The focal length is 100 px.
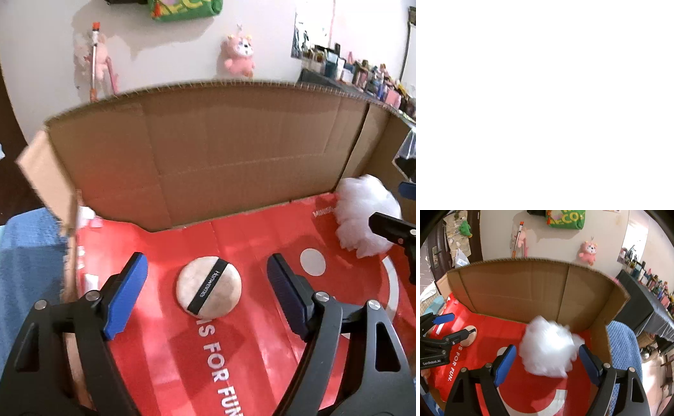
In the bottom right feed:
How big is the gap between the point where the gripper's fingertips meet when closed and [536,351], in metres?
0.020

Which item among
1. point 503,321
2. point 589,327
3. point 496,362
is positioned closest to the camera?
point 496,362

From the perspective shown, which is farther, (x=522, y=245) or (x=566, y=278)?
(x=522, y=245)

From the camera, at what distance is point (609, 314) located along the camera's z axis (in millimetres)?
117

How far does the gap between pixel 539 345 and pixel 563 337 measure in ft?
0.113

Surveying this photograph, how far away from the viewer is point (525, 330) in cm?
19.7

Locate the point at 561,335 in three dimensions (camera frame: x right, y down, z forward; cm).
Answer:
(1.9, 2.0, 12.6)

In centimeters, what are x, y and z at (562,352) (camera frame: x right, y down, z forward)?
(1.8, 3.9, 11.4)

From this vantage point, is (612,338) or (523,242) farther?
(523,242)

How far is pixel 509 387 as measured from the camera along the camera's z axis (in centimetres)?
12.4

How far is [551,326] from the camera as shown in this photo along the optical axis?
5.19 inches

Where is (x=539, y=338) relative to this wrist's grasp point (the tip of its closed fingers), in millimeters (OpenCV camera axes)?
(-12, -13, -9)

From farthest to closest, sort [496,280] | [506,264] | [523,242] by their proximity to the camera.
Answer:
[523,242], [496,280], [506,264]

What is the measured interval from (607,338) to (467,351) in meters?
0.255

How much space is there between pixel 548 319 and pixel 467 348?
18.8cm

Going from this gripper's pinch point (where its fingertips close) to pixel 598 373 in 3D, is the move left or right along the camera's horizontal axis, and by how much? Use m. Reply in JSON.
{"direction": "right", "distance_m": 0.040}

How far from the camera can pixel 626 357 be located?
170mm

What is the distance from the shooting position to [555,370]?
107 millimetres

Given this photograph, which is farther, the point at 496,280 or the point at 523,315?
the point at 523,315

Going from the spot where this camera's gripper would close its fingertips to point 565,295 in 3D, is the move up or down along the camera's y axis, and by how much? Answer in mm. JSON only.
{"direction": "up", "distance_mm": 72}

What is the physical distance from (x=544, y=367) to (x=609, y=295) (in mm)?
130

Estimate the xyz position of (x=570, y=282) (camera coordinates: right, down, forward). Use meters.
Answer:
(0.029, -0.049, 0.117)

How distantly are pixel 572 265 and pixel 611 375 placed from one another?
0.118 m

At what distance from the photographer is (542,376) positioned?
144 mm

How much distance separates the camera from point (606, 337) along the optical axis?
115 millimetres

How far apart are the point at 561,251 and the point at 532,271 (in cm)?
95.7

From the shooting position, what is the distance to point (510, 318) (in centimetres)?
20.1
